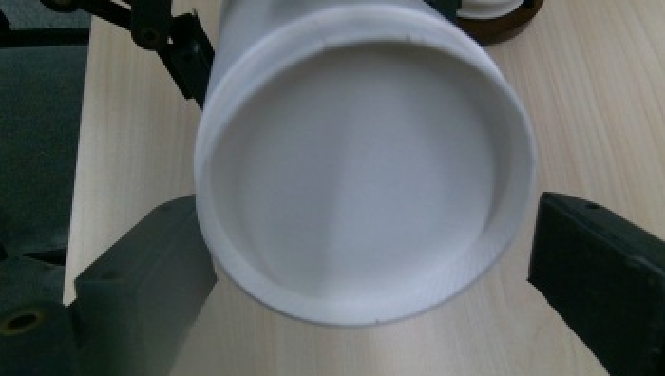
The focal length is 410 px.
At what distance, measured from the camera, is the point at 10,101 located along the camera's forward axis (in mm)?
320

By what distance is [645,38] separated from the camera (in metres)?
0.279

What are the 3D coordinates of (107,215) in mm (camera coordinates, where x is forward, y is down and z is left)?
(227, 15, 124)

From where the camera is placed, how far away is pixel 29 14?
46.38 inches

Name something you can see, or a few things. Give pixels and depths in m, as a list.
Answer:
- cup (363,164): 0.063 m

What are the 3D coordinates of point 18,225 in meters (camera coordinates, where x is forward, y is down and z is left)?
(0.323, 0.029, 0.247)

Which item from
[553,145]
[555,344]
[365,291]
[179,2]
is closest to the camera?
[365,291]

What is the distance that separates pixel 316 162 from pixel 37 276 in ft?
1.164

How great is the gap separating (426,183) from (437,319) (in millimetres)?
173

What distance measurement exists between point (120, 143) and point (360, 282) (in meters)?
0.208

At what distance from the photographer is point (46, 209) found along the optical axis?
0.323 metres

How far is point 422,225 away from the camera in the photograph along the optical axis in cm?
6.9

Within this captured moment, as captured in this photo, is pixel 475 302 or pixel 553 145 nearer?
pixel 475 302

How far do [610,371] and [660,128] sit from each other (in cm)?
23.3

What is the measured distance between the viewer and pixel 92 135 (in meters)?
0.243

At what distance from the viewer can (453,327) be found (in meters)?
0.217

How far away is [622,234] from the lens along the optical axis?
0.092 metres

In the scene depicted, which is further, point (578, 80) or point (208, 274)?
point (578, 80)
